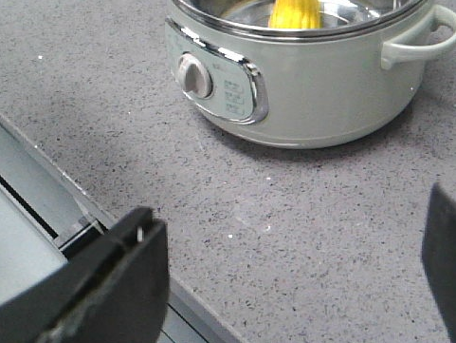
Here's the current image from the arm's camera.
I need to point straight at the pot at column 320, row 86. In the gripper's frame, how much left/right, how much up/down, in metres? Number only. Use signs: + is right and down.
(0.024, 0.038)

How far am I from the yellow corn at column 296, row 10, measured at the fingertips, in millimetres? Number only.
335

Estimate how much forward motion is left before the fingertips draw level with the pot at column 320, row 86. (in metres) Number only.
0.241

